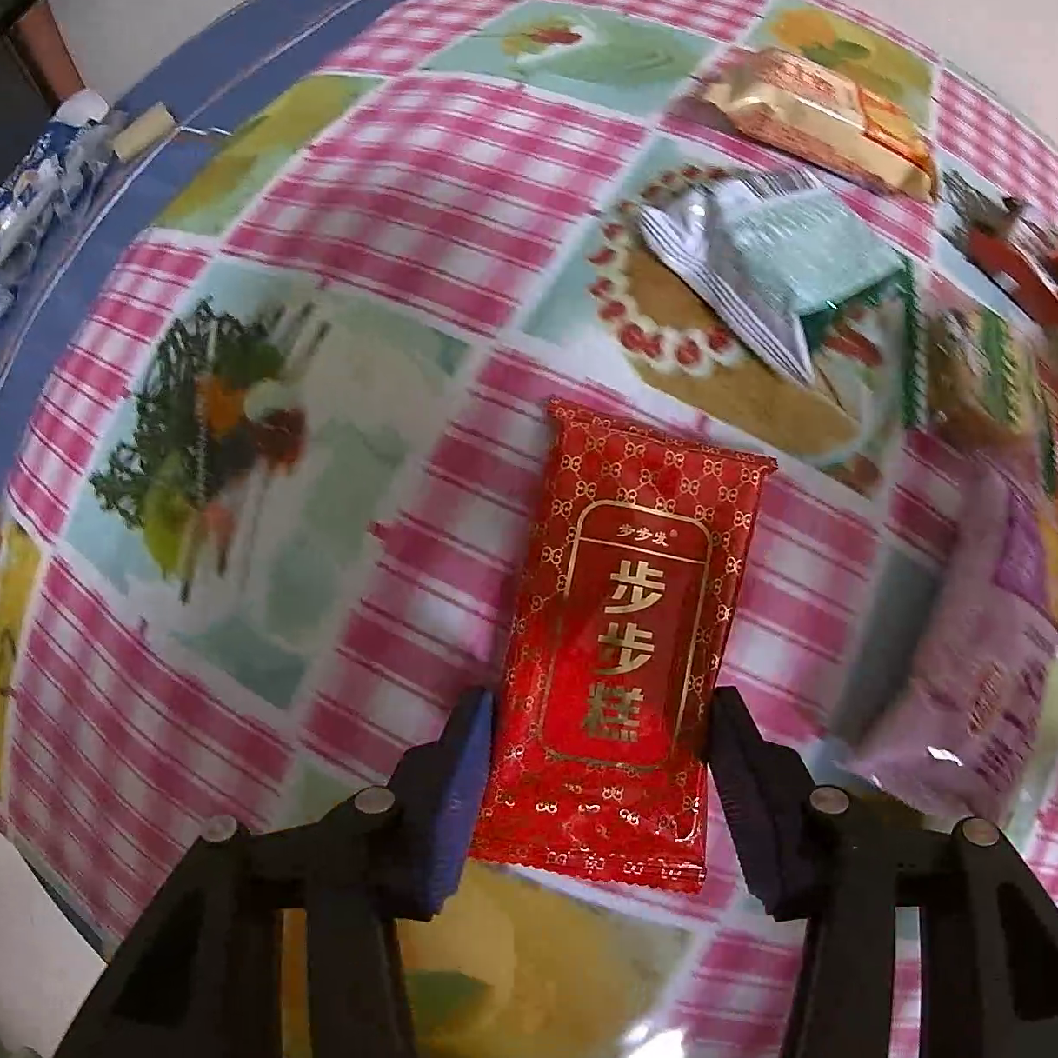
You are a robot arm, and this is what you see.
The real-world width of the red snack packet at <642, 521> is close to 4.8 cm.
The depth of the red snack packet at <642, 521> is 12.4 cm.
